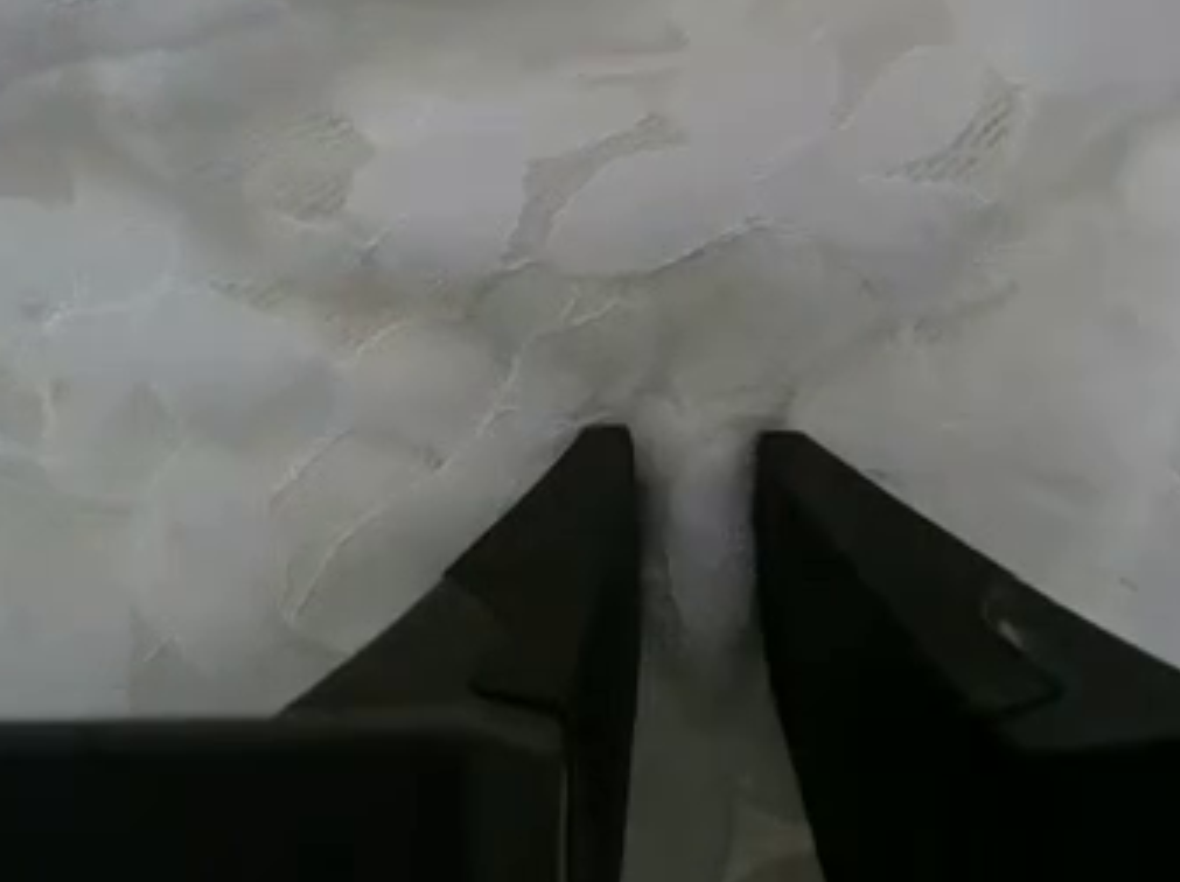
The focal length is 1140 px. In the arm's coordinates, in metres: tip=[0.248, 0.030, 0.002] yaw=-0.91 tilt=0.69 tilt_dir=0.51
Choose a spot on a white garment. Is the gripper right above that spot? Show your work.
White garment: pixel (954, 57)
Where the gripper would land: (691, 492)
Offset right in the picture ≈ 0.030 m
Offset up in the picture ≈ 0.046 m
Picture right, in the arm's axes = (cos(yaw), sin(yaw)) = (cos(-0.91), sin(-0.91)) = (0.614, -0.790)
Picture up, in the arm's axes = (-sin(yaw), cos(yaw)) = (0.790, 0.614)
Move = offset right * picture right + offset up * picture up = 0.030 * (0.614, -0.790) + 0.046 * (0.790, 0.614) = (0.055, 0.005) m
Target = tip + move = (0.248, 0.030) + (0.055, 0.005) = (0.303, 0.035) m
Distance to move = sqrt(0.055^2 + 0.005^2) = 0.055 m
Lined up (within 0.02 m)? 0.055 >= 0.02, so no
